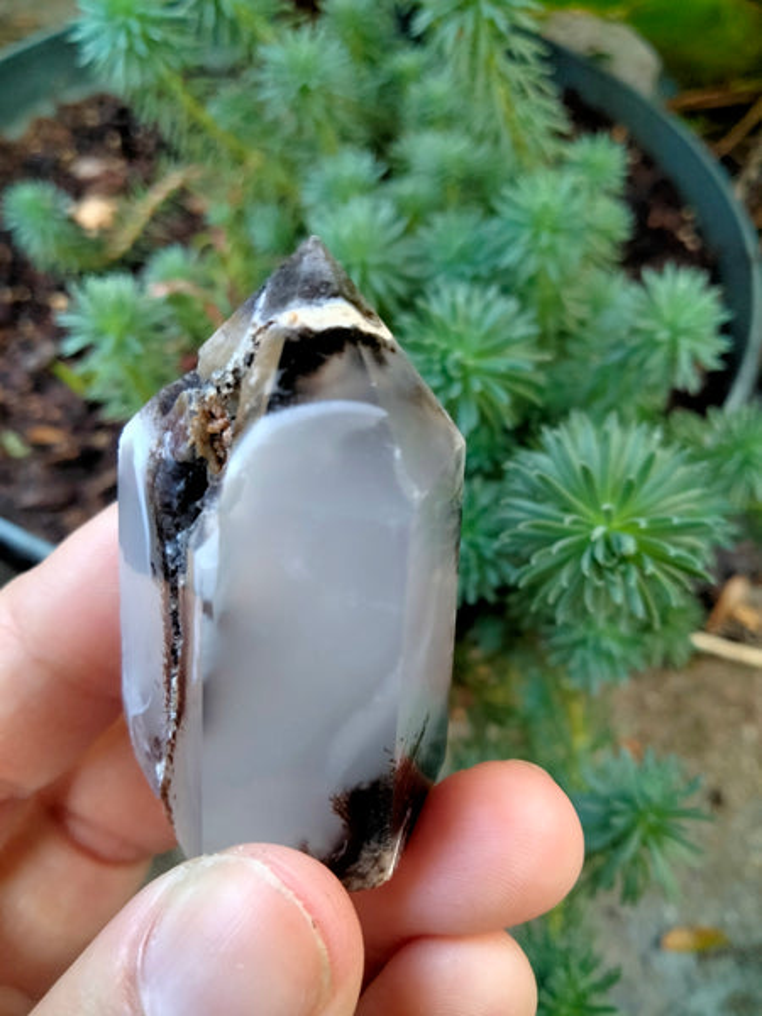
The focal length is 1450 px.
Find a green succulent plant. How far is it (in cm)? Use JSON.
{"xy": [608, 522], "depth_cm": 26.9}
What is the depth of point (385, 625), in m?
0.231
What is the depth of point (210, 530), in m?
0.225
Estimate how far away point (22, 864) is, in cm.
31.3
